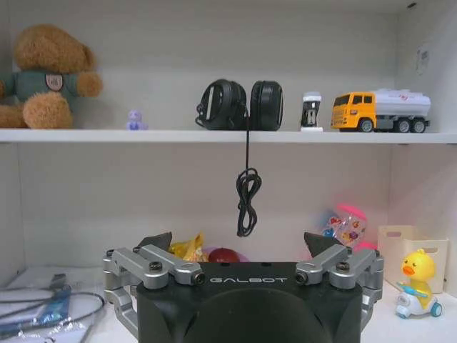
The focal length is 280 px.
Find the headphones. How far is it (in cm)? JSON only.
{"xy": [239, 105], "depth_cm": 48.2}
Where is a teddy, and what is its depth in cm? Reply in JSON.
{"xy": [46, 75], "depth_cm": 56.2}
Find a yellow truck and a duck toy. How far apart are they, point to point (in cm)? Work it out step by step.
Yellow truck: pixel (385, 110), depth ≈ 57.8 cm
Duck toy: pixel (414, 282), depth ≈ 52.3 cm
Gap in the image plane ≈ 33.8 cm
Depth gap = 57.8 − 52.3 = 5.5 cm
Straight-line distance = √(gap in the image plane² + depth gap²) = √(33.8² + 5.5²) = 34.2 cm
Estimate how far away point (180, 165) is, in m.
0.70
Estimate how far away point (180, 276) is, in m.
0.12
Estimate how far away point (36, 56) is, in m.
0.54
